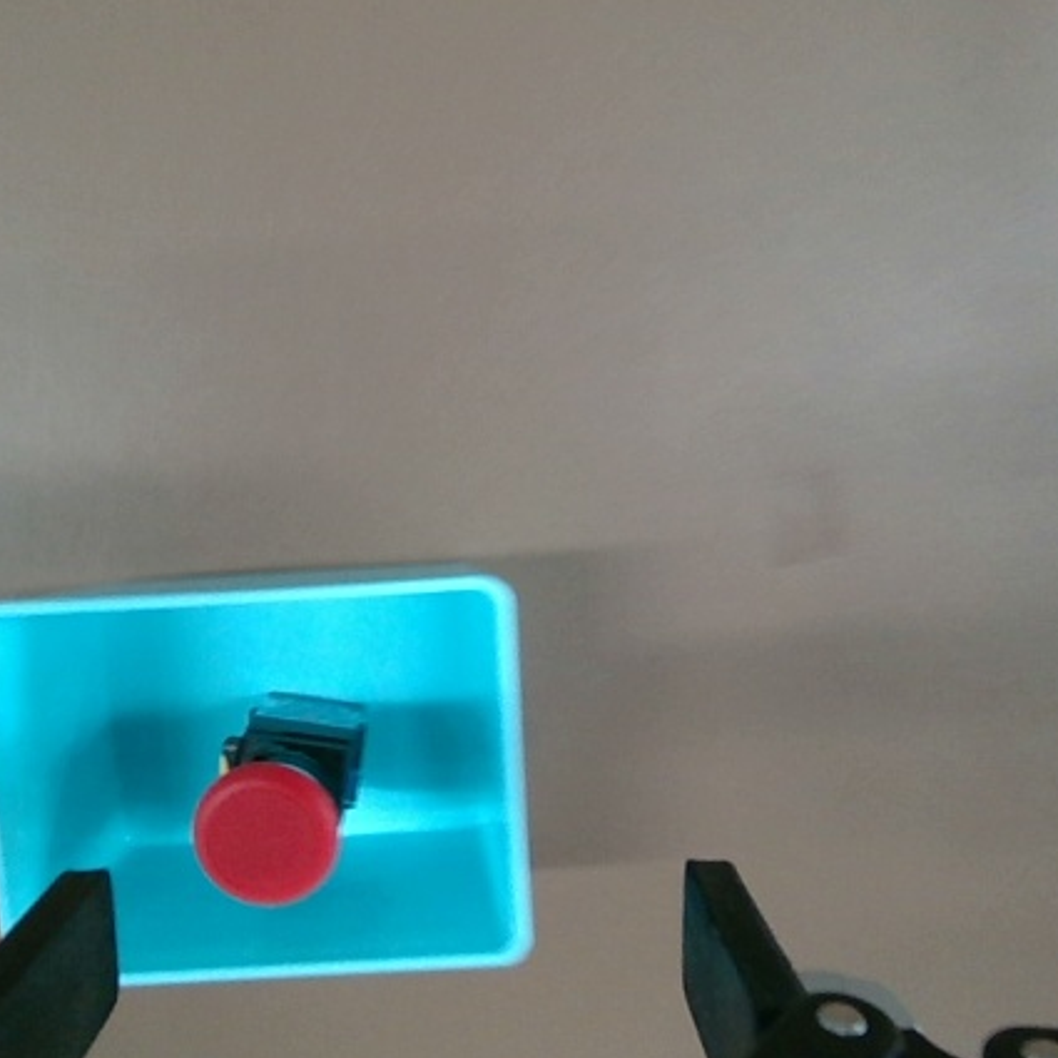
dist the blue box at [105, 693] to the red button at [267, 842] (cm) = 10.4
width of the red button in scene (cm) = 3.6
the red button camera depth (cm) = 24.8
